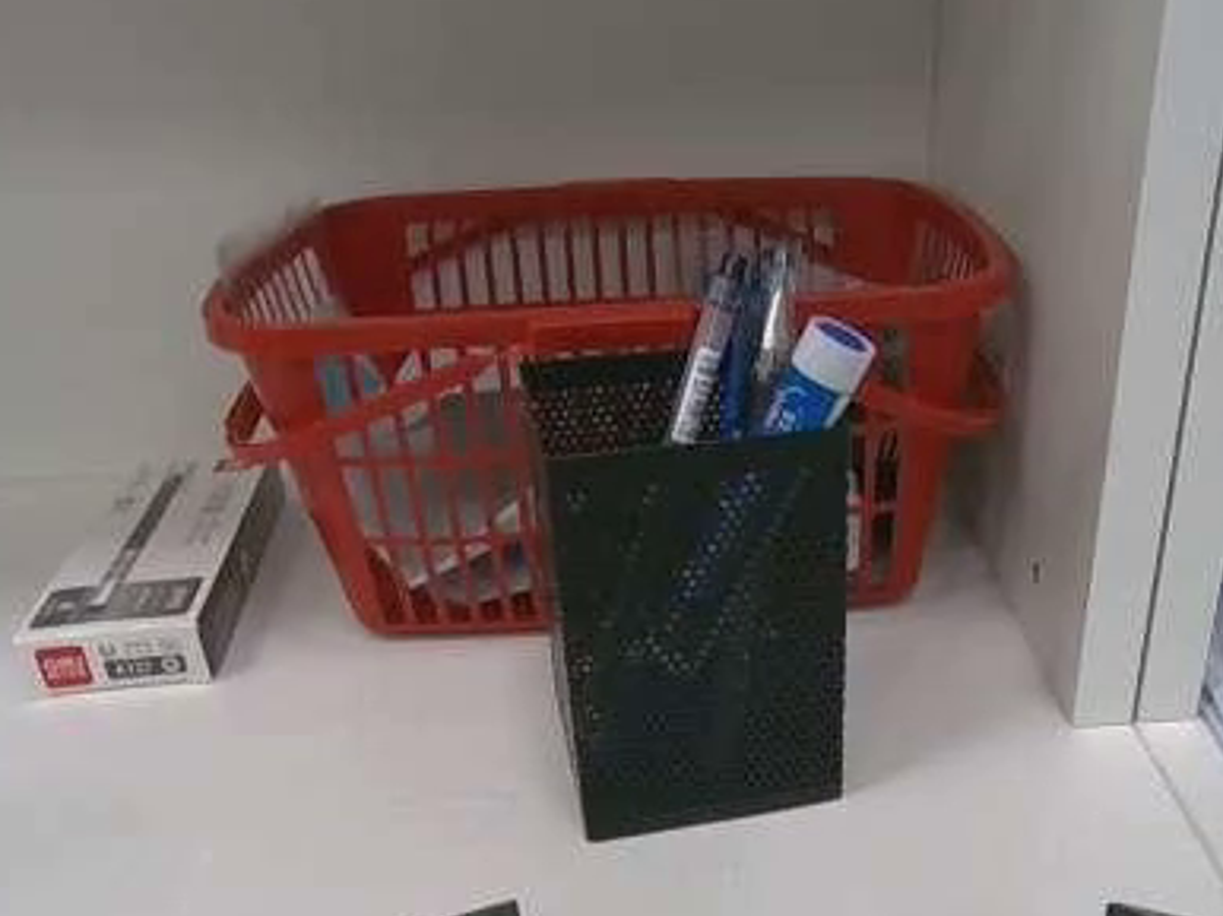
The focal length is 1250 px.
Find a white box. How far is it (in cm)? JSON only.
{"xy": [150, 568], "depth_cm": 42.4}
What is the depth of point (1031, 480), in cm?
39.4
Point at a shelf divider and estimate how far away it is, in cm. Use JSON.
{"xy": [1183, 286], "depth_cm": 30.2}
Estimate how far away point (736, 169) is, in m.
0.51
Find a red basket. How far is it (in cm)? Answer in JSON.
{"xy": [613, 324], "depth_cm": 34.2}
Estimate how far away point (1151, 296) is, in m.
0.30
